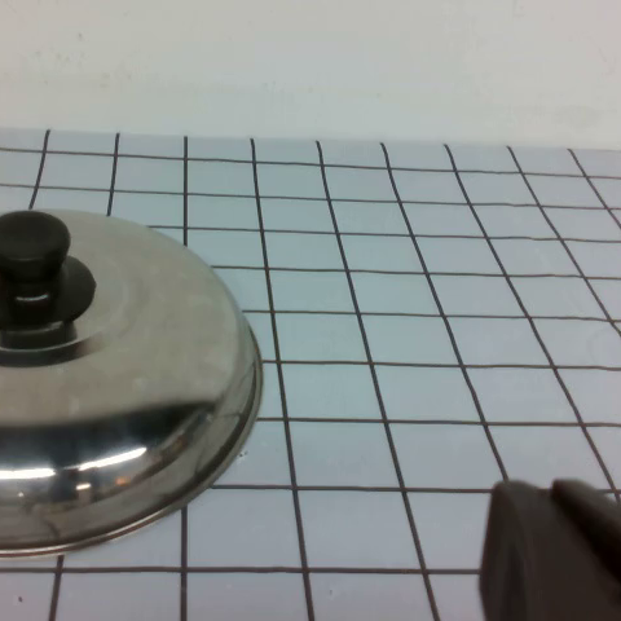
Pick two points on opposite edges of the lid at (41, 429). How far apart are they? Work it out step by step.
True size ≈ 14.6 cm
Edge pixels: (41, 211), (41, 553)
Apparent size = 553 - 211 = 342 px
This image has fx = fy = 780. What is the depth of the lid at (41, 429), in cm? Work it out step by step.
Distance = focal length · true size / apparent size = 780 · 14.6 / 342 = 33.3 cm
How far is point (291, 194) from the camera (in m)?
0.530
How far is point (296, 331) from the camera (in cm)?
42.9
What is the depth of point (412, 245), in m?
0.501
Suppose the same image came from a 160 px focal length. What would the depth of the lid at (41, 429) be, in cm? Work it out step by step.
Distance = focal length · true size / apparent size = 160 · 14.6 / 342 = 6.8 cm
